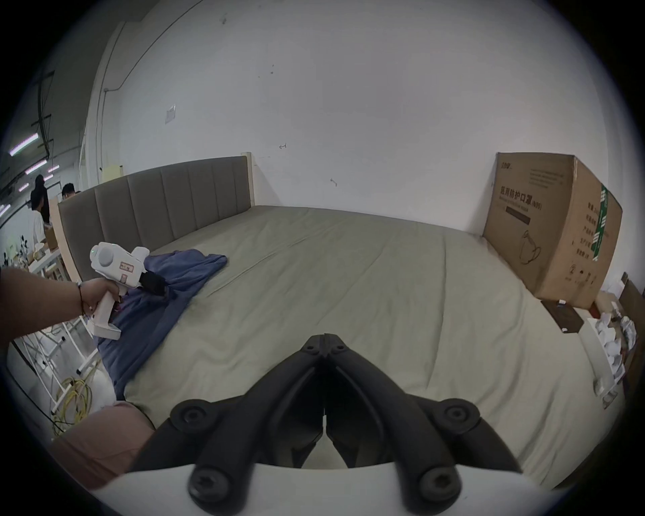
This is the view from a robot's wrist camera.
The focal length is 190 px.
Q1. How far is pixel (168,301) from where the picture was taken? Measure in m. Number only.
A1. 0.349

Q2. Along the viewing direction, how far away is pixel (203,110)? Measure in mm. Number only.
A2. 1078

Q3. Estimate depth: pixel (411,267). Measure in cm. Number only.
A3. 52.8

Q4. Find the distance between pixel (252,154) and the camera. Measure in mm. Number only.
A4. 1139

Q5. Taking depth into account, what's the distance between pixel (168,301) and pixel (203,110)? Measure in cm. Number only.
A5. 166.5

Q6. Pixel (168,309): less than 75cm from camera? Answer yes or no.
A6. Yes.

